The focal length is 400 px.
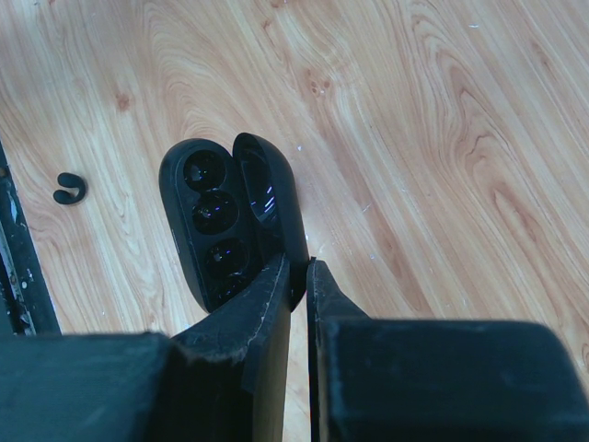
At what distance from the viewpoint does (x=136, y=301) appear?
0.320 meters

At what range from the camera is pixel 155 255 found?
324 mm

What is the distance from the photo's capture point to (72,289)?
12.97 inches

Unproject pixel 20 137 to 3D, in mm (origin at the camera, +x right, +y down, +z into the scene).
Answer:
(-241, -74, 358)

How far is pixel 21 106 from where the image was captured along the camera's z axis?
363 mm

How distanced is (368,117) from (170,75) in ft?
0.575

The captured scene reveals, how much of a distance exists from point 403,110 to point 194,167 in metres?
0.227

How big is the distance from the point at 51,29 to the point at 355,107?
0.953 feet

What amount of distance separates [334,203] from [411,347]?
277mm

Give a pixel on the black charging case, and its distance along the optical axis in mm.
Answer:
[213,216], 135 mm

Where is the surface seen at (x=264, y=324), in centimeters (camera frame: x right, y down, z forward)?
(-0.6, 2.2, 8.6)

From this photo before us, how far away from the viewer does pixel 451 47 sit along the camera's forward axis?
0.313 m

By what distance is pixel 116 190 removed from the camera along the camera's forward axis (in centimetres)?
33.7

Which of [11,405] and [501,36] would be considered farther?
[501,36]

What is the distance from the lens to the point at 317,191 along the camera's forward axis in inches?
12.27

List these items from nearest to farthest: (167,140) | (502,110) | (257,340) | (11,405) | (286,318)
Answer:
(11,405), (257,340), (286,318), (502,110), (167,140)

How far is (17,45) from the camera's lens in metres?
0.374

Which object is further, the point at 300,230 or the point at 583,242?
the point at 583,242
